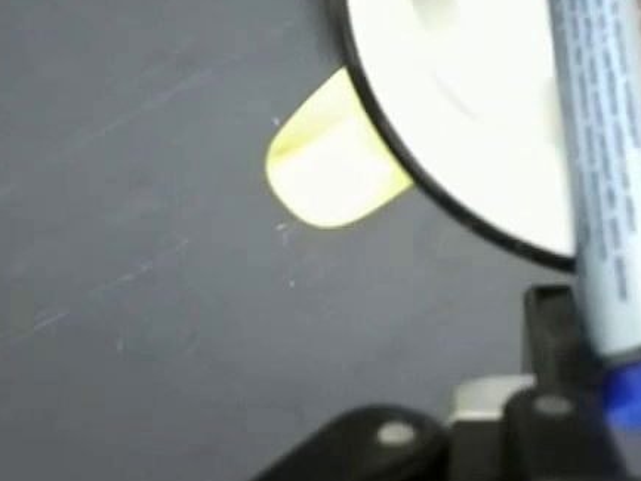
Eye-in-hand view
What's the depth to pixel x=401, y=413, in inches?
4.8

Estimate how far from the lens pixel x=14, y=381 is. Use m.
0.302

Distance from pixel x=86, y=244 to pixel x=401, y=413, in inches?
6.7

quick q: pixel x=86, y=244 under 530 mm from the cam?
Yes.

